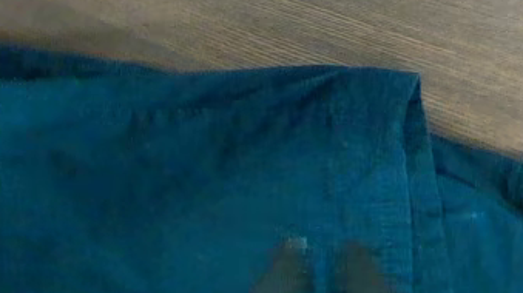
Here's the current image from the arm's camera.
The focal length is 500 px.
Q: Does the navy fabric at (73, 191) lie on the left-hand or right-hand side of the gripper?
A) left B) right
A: A) left
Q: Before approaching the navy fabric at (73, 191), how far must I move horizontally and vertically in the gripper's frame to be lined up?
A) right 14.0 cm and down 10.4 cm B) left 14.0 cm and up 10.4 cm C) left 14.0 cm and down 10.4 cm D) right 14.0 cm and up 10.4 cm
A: C) left 14.0 cm and down 10.4 cm
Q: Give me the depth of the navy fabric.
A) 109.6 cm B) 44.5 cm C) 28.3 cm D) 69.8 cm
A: C) 28.3 cm
